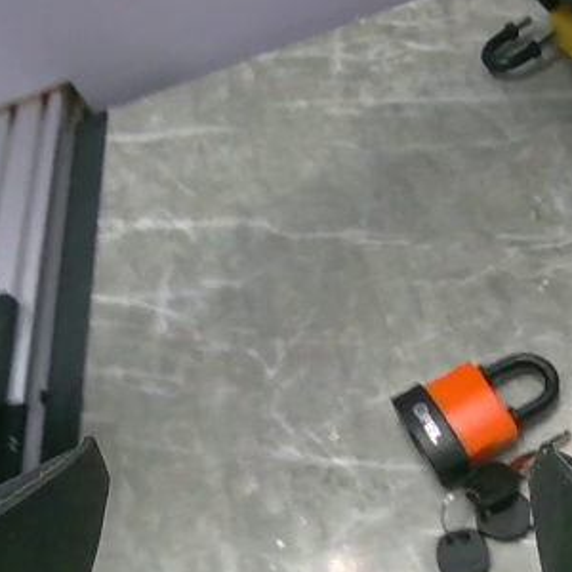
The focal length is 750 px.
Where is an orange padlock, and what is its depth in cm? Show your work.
Pixel: (456, 418)
Edges: (458, 366), (511, 445)
Apparent span = sqrt((511 - 458)^2 + (445 - 366)^2) = 95 px
True span: about 4.3 cm
Depth = focal length * true span / apparent span = 750 * 4.3 / 95 = 33.9 cm
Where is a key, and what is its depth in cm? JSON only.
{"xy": [462, 551], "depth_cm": 32.2}
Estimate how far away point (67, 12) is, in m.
0.530
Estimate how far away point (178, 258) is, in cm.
46.4
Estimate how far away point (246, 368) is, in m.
0.409
